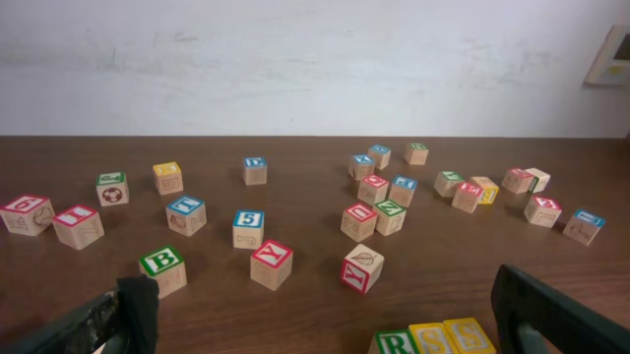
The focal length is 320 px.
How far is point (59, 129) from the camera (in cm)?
53.5
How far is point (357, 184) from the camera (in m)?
0.497
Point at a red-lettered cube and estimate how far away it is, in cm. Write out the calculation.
Location: (77, 224)
Edges: (69, 208), (87, 244)
Size in pixels = √((87 - 69)² + (244 - 208)²) = 40 px
Actual size ≈ 4.0 cm
Distance = focal length · actual size / size in pixels = 320 · 4.0 / 40 = 32.0 cm
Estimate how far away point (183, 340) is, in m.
0.253
